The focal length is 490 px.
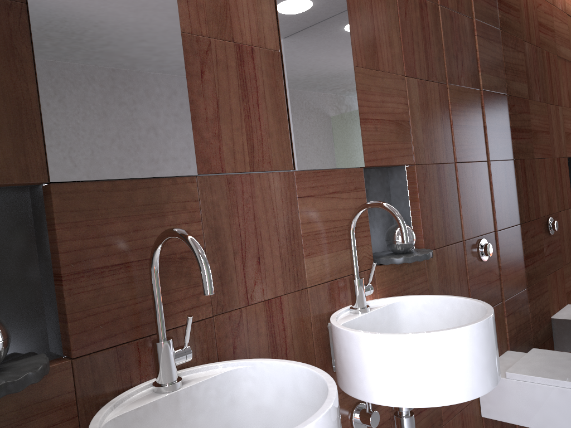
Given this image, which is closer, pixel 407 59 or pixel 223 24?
pixel 223 24

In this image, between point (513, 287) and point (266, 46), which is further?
point (513, 287)

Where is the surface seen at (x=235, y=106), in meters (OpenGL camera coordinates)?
(-0.12, 0.26, -1.19)

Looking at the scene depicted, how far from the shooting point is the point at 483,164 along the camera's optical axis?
218 cm

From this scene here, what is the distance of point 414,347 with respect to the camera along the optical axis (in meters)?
1.10

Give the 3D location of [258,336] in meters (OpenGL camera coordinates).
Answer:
(-0.07, -0.30, -1.20)

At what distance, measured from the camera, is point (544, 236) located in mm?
2361

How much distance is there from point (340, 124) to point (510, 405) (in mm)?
1314

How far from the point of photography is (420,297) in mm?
1472

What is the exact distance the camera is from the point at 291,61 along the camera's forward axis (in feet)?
4.40

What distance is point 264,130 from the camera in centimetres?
125

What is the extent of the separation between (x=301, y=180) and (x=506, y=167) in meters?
1.43

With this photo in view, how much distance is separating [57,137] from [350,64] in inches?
37.1

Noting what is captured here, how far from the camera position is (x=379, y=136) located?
1.63m

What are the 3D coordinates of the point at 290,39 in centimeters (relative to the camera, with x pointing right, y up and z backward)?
(1, 47, -134)

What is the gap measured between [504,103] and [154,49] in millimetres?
1895

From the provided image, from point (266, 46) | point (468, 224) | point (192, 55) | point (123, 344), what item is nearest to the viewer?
point (123, 344)

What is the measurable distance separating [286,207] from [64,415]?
0.69 m

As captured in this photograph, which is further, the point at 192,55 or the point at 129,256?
the point at 192,55

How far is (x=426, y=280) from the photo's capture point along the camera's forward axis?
1.78 m

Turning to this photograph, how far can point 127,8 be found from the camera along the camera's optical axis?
100 centimetres

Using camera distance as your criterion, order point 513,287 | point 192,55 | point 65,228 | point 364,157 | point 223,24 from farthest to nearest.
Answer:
point 513,287 → point 364,157 → point 223,24 → point 192,55 → point 65,228

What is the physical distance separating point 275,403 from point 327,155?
2.30 feet
